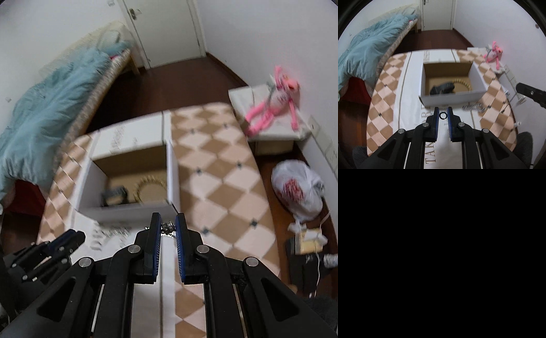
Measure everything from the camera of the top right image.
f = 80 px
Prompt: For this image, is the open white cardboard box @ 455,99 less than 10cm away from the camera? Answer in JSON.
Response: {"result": false}

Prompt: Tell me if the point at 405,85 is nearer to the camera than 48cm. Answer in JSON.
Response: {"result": true}

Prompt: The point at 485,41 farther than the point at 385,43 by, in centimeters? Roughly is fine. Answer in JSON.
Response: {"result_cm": 51}

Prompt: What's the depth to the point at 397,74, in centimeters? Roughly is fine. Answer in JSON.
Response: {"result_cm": 30}

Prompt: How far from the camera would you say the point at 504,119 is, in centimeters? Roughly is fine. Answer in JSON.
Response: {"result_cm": 21}

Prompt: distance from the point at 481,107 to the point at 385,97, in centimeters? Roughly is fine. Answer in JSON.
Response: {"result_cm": 34}

